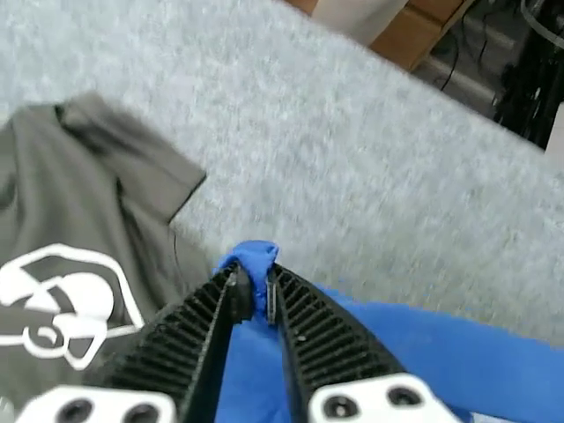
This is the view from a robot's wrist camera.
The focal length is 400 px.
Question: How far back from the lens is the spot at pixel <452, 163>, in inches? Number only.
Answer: 12.5

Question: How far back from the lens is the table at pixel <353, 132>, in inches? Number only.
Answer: 12.4

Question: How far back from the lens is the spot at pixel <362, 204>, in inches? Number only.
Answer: 11.9

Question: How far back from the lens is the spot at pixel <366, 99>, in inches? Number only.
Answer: 12.7

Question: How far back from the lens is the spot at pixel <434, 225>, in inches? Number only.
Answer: 12.0

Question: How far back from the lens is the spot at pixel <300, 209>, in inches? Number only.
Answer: 11.6

